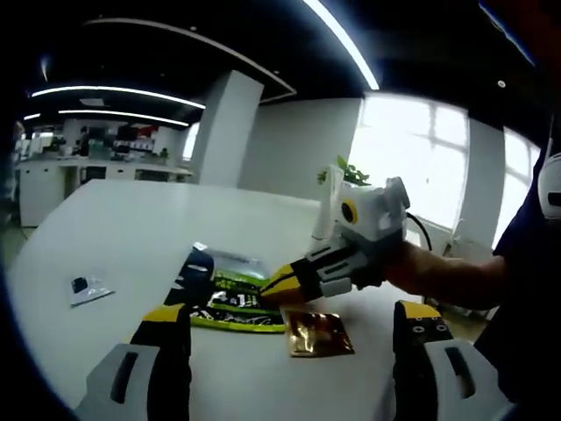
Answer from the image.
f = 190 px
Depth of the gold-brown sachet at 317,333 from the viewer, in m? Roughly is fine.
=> 0.15 m.
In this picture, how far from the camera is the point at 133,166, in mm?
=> 1579 mm.
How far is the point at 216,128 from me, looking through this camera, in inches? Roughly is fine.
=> 95 in.
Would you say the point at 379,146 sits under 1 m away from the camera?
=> No.
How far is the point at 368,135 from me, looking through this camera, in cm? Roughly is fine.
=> 229 cm.
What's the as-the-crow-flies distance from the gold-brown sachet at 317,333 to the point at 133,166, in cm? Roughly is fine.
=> 249 cm.
